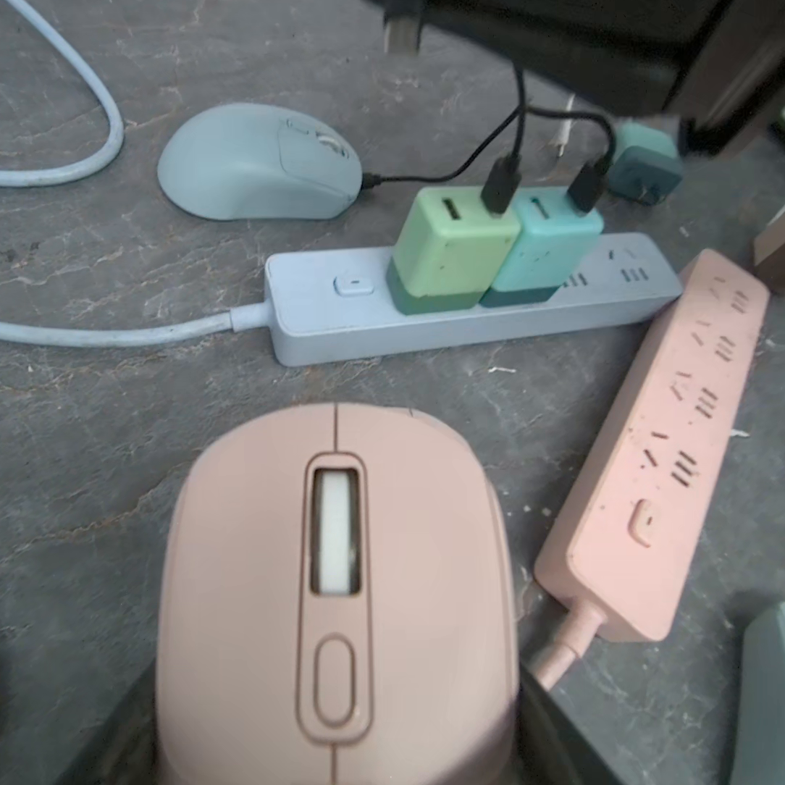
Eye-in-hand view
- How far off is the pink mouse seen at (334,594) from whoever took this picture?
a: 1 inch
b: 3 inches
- b
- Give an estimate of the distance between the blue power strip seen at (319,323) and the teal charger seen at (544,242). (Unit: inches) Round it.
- 4 inches
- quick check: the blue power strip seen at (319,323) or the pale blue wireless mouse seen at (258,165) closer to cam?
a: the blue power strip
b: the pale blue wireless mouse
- a
